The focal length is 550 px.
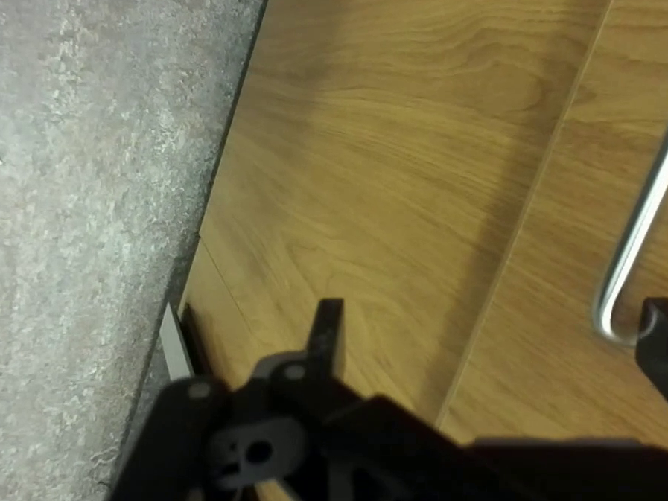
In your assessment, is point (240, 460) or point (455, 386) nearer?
point (240, 460)

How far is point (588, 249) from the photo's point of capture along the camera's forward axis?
199 millimetres

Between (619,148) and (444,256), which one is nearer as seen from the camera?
(619,148)

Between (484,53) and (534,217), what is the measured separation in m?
0.112

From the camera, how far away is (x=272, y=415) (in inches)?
4.47

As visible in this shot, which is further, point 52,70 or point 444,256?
point 52,70

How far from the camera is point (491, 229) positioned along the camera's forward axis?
0.258 m

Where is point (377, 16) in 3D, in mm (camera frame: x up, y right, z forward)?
(179, 34, 416)

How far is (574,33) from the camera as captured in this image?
236 millimetres

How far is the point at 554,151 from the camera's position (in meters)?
0.224

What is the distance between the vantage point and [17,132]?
2.519 ft

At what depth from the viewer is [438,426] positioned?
10.18 inches

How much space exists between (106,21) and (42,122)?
0.160 m

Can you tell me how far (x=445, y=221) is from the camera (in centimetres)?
29.1

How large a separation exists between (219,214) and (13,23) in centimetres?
35.4

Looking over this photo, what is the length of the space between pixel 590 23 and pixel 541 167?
0.218ft

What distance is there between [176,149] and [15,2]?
258 millimetres

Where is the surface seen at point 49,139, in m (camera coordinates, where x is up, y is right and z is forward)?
(0.152, -0.386, 0.783)

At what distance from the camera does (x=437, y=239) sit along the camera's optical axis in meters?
0.294

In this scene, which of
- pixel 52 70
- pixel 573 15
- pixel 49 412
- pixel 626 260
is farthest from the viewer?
pixel 49 412

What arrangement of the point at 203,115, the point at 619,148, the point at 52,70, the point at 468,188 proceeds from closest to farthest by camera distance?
1. the point at 619,148
2. the point at 468,188
3. the point at 52,70
4. the point at 203,115

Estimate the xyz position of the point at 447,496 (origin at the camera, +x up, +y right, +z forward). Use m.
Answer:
(-0.034, 0.015, 0.073)

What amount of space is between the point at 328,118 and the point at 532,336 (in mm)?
294
